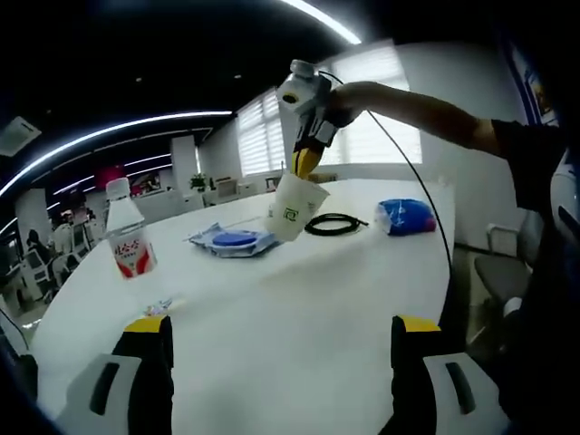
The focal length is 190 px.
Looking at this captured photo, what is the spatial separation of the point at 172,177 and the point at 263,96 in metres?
3.85

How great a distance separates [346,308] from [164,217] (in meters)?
1.30

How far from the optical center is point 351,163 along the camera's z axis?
2.54 metres

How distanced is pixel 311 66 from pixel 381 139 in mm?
2389

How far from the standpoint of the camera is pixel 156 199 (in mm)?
1092

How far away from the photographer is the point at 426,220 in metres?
0.34

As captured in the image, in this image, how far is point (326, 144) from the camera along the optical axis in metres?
0.26

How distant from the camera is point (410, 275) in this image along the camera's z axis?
21.8 cm

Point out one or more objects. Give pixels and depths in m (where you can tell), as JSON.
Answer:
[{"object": "blue bag", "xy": [404, 215], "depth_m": 0.358}, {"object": "small crumpled wrapper", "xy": [161, 306], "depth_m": 0.210}, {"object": "coiled black cable", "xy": [335, 224]}, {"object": "round white bench", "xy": [299, 308], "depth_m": 0.201}]

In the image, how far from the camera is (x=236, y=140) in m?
4.76

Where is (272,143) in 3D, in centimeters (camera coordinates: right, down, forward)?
(-30.1, -179.0, 374.2)

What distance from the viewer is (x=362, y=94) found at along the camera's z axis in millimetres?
230

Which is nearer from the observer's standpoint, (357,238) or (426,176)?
(357,238)

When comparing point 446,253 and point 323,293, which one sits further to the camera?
point 446,253

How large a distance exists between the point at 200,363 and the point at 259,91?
184.62 inches

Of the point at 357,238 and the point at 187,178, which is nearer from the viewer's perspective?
the point at 357,238

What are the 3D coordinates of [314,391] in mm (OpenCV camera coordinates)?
(20, 117, 102)

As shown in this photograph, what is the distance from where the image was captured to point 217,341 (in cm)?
15.9
